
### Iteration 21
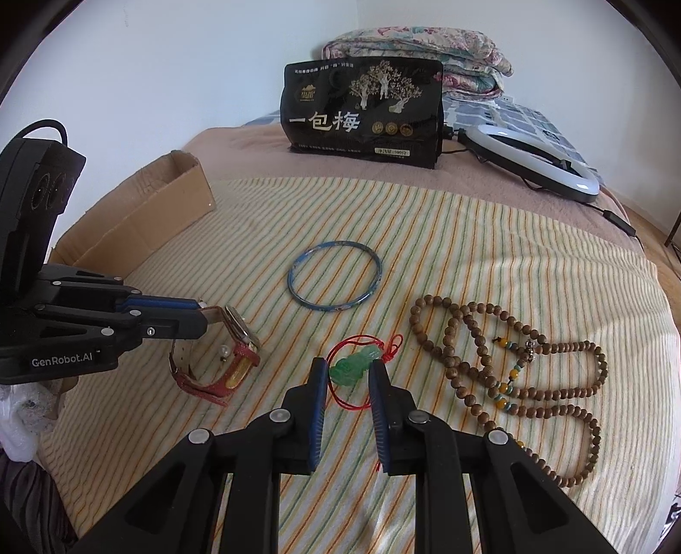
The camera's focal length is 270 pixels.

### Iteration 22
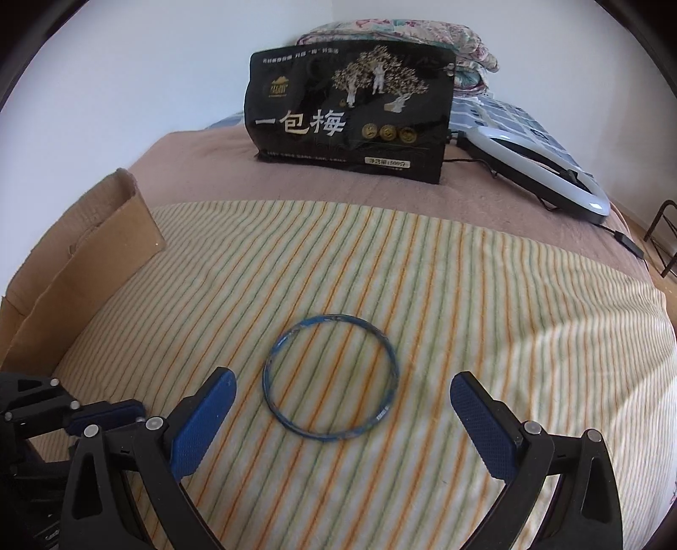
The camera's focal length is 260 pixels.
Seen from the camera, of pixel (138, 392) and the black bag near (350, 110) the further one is the black bag near (350, 110).
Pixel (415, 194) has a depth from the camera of 22.9 cm.
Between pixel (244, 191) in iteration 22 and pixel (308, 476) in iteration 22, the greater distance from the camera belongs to pixel (244, 191) in iteration 22.
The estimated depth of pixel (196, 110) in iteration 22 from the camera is 49.2 cm.
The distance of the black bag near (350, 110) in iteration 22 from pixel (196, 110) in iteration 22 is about 58.0 cm.
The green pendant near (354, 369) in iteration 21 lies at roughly 12.4 cm from the camera.
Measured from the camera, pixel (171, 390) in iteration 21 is 14.3 cm away.
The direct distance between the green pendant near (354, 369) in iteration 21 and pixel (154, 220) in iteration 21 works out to 25.9 cm.
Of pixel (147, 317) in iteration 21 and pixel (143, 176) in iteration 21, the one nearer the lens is pixel (147, 317) in iteration 21.
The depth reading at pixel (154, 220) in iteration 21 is 23.2 cm.
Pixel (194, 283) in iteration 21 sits 20.6 cm from the camera.
